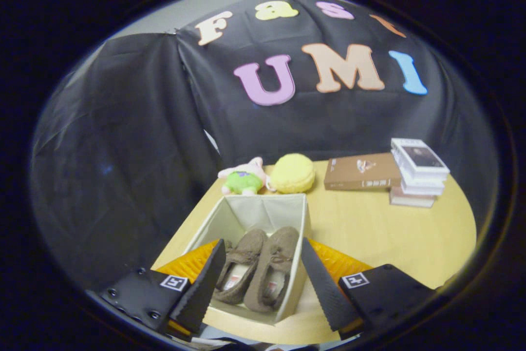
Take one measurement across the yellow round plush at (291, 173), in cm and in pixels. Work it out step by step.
Real span ≈ 15.5 cm
Edge pixels: (271, 173), (314, 173)
Apparent span = 314 - 271 = 43 px
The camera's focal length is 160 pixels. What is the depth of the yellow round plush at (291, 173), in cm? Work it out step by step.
Distance = focal length * real span / apparent span = 160 * 15.5 / 43 = 57.7 cm
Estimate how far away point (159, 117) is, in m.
0.59
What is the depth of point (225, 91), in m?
0.76
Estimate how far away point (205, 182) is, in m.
0.89
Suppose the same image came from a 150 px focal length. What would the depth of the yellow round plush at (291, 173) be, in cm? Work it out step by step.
Distance = focal length * real span / apparent span = 150 * 15.5 / 43 = 54.1 cm
